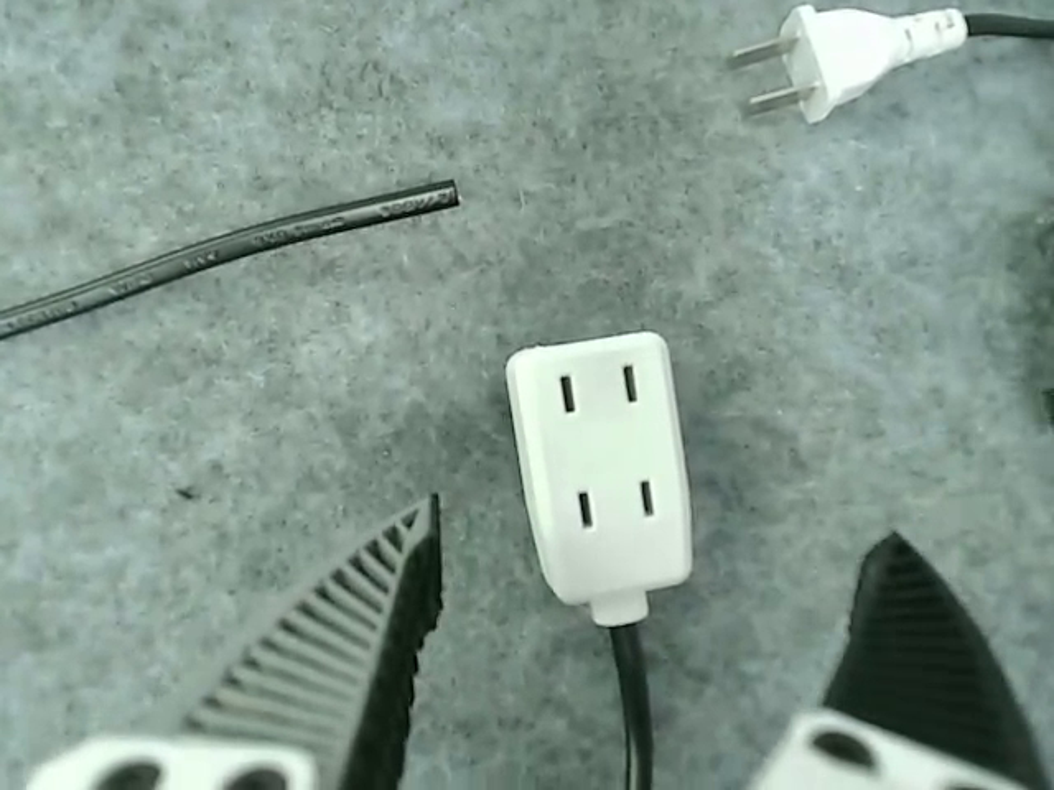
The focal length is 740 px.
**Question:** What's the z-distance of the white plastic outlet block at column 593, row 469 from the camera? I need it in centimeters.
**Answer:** 14.0

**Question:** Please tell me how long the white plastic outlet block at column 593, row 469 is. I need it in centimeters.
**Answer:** 5.6

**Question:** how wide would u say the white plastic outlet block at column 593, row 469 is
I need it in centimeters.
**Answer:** 3.1

